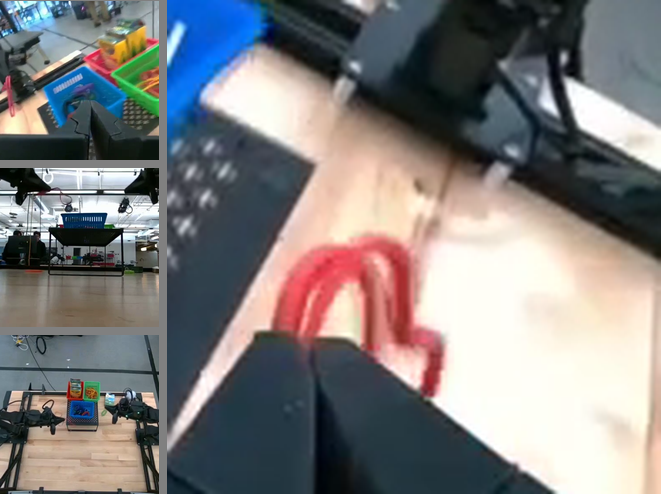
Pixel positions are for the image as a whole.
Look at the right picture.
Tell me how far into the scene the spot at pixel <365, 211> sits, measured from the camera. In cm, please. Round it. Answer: 59
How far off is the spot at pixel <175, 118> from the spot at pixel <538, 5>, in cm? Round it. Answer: 44
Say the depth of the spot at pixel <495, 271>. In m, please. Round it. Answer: 0.61
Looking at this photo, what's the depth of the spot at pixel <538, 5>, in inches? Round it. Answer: 25
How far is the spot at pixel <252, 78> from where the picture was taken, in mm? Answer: 639
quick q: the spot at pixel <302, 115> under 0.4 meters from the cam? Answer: no
